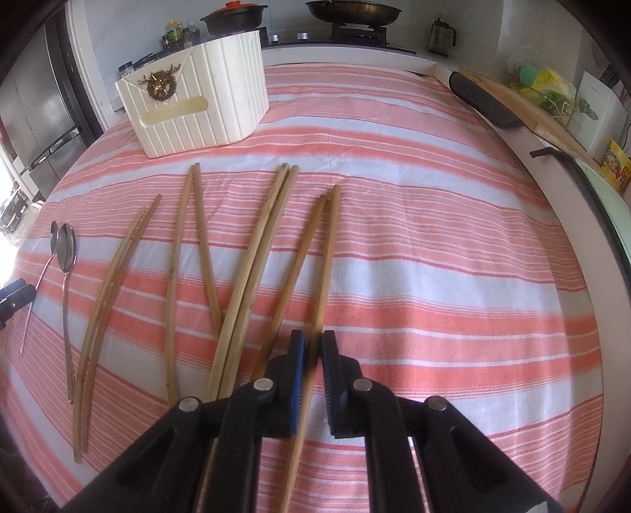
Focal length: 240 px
Checking: how far is the spot at [478, 346] from my camera right now (mm)?
115 mm
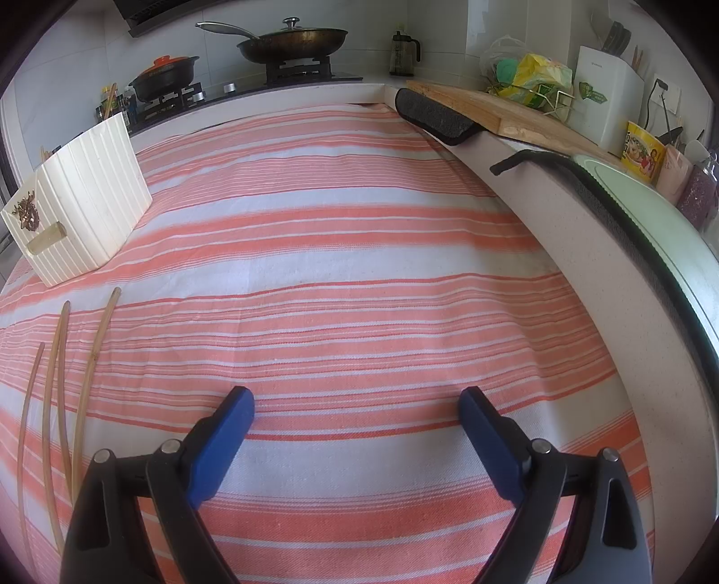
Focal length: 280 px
Checking: how far is the spot at [362, 117] from my camera right now (mm)?
387 mm
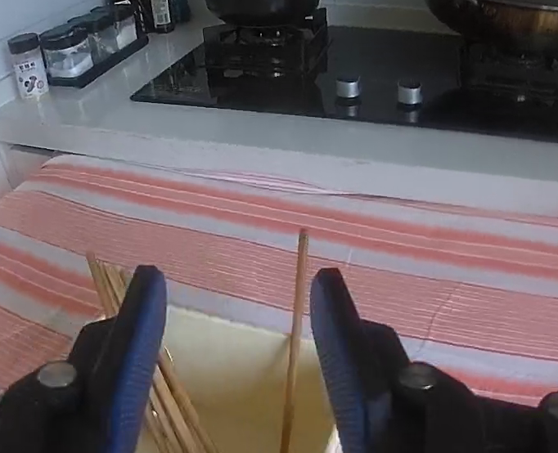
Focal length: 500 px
Checking: how far is the spot at [389, 12] from my camera right now (mm)?
991 mm
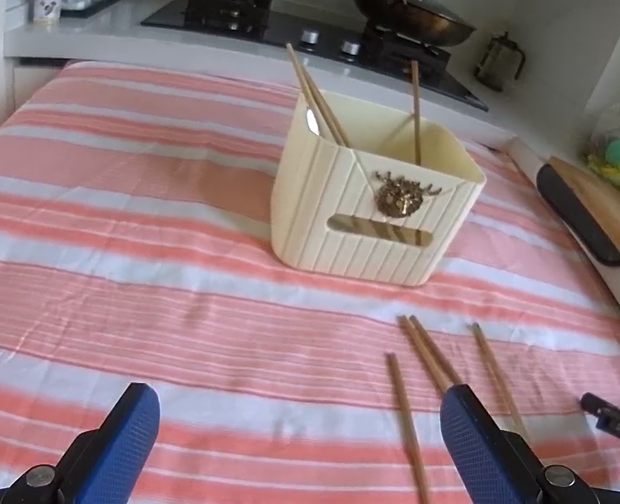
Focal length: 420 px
Checking: how far is the spot at [391, 494] from my camera right now (mm)?
236 mm
